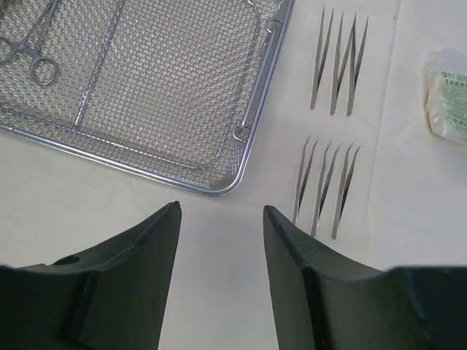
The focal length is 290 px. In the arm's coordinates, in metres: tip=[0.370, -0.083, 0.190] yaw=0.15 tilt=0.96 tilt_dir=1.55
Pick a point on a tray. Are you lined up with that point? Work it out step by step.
Tray: pixel (156, 95)
Where the gripper would land if it went straight down: (192, 202)
Gap right in the image ≈ -0.041 m
Gap up in the image ≈ 0.116 m
Image right, in the arm's axes = (cos(yaw), sin(yaw)) = (cos(0.15), sin(0.15)) = (0.989, 0.149)
Image up, in the arm's axes = (-sin(yaw), cos(yaw)) = (-0.149, 0.989)
Move = gap right * image right + gap up * image up = -0.041 * (0.989, 0.149) + 0.116 * (-0.149, 0.989) = (-0.058, 0.109) m
New position = tip + move = (0.370, -0.083) + (-0.058, 0.109) = (0.312, 0.026) m
Distance to move = sqrt((-0.058)^2 + 0.109^2) = 0.123 m
Lined up (within 0.02 m)? 0.123 >= 0.02, so no
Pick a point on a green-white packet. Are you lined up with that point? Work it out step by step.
Green-white packet: pixel (446, 106)
Where the gripper would land if it went straight down: (192, 202)
Gap right in the image ≈ 0.318 m
Gap up in the image ≈ 0.124 m
Image right, in the arm's axes = (cos(yaw), sin(yaw)) = (cos(0.15), sin(0.15)) = (0.989, 0.149)
Image up, in the arm's axes = (-sin(yaw), cos(yaw)) = (-0.149, 0.989)
Move = gap right * image right + gap up * image up = 0.318 * (0.989, 0.149) + 0.124 * (-0.149, 0.989) = (0.296, 0.170) m
New position = tip + move = (0.370, -0.083) + (0.296, 0.170) = (0.666, 0.087) m
Distance to move = sqrt(0.296^2 + 0.170^2) = 0.341 m
Lined up (within 0.02 m)? 0.341 >= 0.02, so no
